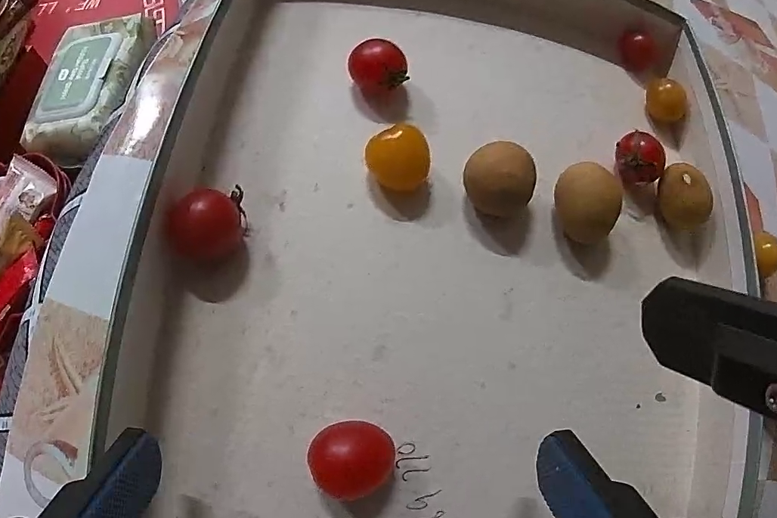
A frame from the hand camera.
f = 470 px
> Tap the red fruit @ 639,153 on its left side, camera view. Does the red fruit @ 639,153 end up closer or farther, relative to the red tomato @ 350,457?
farther
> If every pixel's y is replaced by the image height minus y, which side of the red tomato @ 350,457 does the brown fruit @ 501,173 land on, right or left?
right
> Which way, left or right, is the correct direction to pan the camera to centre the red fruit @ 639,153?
right
